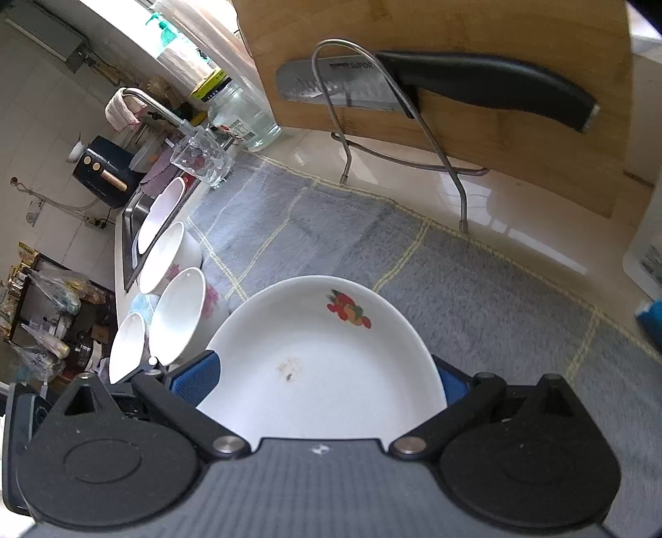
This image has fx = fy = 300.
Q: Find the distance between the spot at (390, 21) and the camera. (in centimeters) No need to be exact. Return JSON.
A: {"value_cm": 14}
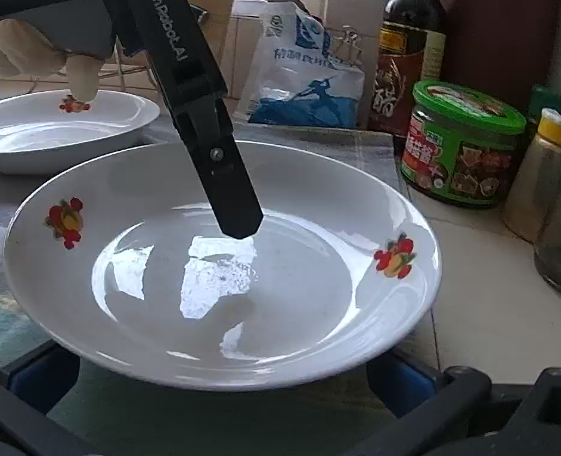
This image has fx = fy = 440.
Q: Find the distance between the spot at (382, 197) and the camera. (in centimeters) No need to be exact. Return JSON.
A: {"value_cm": 19}
